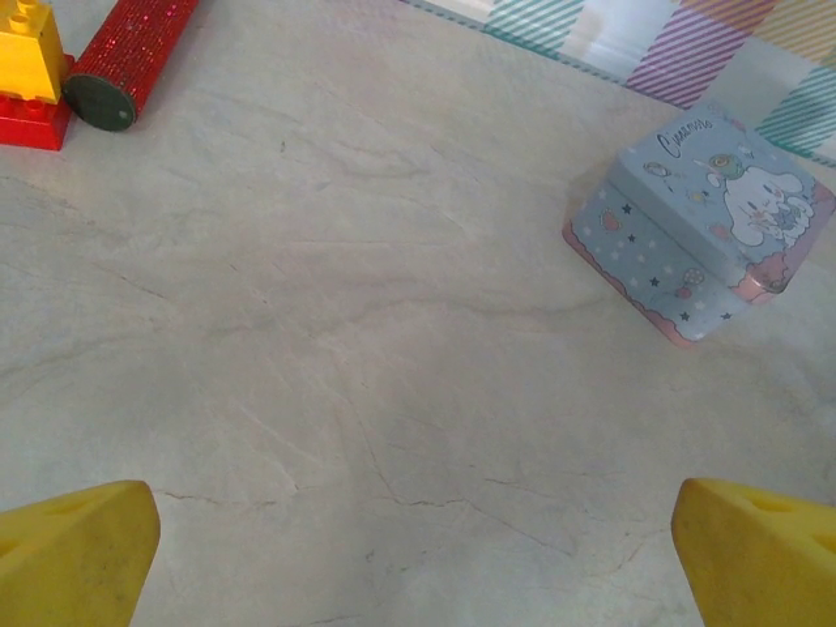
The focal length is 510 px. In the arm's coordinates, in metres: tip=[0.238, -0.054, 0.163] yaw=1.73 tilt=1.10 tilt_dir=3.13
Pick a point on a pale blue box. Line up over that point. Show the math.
Pale blue box: at (699, 229)
Where the gripper would land: (299, 603)
Gap right in the picture ≈ 0.205 m
Gap up in the picture ≈ 0.195 m
Picture right, in the arm's axes = (cos(yaw), sin(yaw)) = (cos(1.73), sin(1.73)) = (-0.159, 0.987)
Picture up, in the arm's axes = (-sin(yaw), cos(yaw)) = (-0.987, -0.159)
Move = gap right * picture right + gap up * picture up = 0.205 * (-0.159, 0.987) + 0.195 * (-0.987, -0.159) = (-0.225, 0.171) m
New position = tip + move = (0.238, -0.054) + (-0.225, 0.171) = (0.013, 0.117) m
Length of the move = sqrt((-0.225)^2 + 0.171^2) = 0.283 m
Lined up before the move (within 0.02 m)? 0.283 >= 0.02, so no
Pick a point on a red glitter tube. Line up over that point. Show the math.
Red glitter tube: at (131, 52)
Where the gripper would land: (299, 603)
Gap right in the picture ≈ -0.139 m
Gap up in the picture ≈ 0.276 m
Picture right, in the arm's axes = (cos(yaw), sin(yaw)) = (cos(1.73), sin(1.73)) = (-0.159, 0.987)
Picture up, in the arm's axes = (-sin(yaw), cos(yaw)) = (-0.987, -0.159)
Move = gap right * picture right + gap up * picture up = -0.139 * (-0.159, 0.987) + 0.276 * (-0.987, -0.159) = (-0.250, -0.181) m
New position = tip + move = (0.238, -0.054) + (-0.250, -0.181) = (-0.012, -0.235) m
Length of the move = sqrt((-0.250)^2 + (-0.181)^2) = 0.309 m
Lined up before the move (within 0.02 m)? 0.309 >= 0.02, so no
